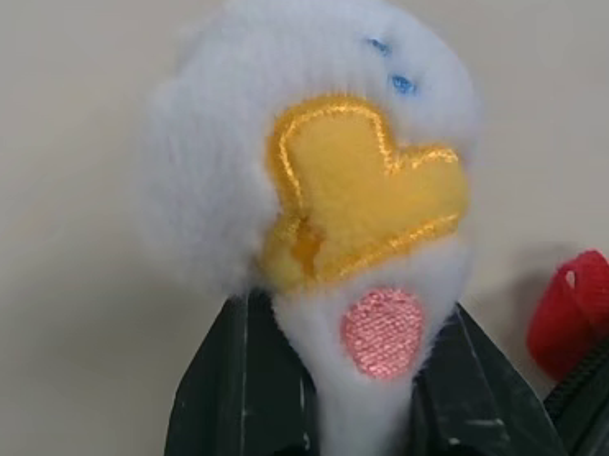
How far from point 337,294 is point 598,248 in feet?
0.37

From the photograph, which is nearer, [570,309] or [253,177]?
[253,177]

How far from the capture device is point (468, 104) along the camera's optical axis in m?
0.08

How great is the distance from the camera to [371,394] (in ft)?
0.22

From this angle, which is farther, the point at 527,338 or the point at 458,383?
the point at 527,338

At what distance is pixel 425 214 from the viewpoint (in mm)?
70

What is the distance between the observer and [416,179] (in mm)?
71

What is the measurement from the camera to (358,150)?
0.07 meters

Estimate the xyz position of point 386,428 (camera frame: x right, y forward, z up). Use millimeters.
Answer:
(8, 67, -20)

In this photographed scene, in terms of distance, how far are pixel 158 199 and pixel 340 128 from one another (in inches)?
0.93

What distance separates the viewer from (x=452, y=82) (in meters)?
0.08

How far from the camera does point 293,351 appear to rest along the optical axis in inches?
2.68

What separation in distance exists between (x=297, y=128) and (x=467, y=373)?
0.03m

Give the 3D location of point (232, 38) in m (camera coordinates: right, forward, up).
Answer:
(-0.009, 0.078, 0.023)

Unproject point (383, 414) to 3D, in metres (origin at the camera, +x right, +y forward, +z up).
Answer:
(0.008, 0.067, -0.019)

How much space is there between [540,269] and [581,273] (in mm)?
15

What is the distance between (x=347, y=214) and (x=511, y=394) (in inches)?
0.98

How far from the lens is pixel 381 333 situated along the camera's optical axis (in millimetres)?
67

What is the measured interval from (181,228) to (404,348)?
29mm

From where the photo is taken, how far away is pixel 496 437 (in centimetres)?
6.3
